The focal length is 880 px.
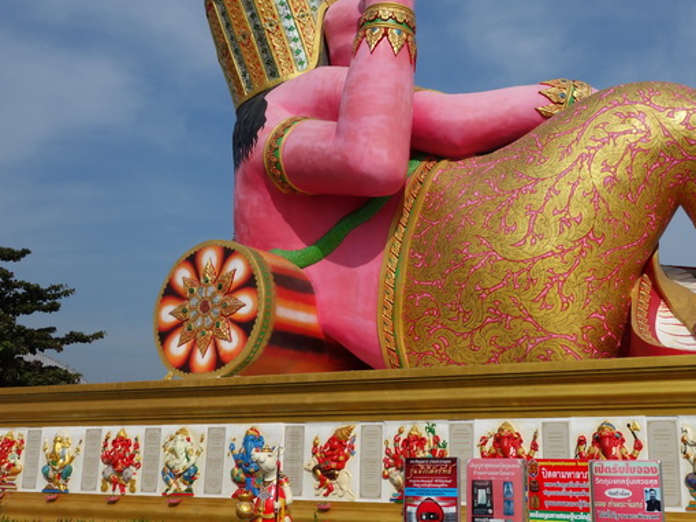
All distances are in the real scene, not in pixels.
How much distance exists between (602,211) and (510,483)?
292cm

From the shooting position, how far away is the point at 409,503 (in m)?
7.59

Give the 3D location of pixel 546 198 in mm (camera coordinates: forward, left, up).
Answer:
(8570, -1964, 617)

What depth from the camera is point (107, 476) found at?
10361 millimetres

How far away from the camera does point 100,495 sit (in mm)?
10392

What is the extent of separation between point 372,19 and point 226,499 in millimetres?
5301

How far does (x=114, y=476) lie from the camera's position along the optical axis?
1028 cm

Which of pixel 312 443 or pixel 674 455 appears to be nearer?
pixel 674 455

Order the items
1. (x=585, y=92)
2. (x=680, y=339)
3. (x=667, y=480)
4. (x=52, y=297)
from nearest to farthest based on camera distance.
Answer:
(x=667, y=480) < (x=680, y=339) < (x=585, y=92) < (x=52, y=297)

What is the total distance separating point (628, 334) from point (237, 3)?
6.55 m

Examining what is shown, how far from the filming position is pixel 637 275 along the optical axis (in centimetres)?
874

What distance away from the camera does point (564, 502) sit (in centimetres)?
690

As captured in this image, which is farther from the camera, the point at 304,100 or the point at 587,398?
the point at 304,100

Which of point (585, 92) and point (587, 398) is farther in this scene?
point (585, 92)

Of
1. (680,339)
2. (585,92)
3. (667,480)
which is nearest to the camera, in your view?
(667,480)

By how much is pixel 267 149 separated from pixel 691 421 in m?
5.51

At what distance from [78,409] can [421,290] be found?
4.53 metres

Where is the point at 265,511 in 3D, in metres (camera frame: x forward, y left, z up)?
(8.39, 0.75, -2.33)

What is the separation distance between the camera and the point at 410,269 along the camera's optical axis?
9.26m

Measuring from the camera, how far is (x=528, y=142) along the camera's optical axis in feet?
29.7

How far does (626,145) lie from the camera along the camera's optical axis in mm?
8498

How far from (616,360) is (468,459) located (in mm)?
1601

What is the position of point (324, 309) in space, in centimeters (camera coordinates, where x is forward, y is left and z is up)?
(995, 25, -54)
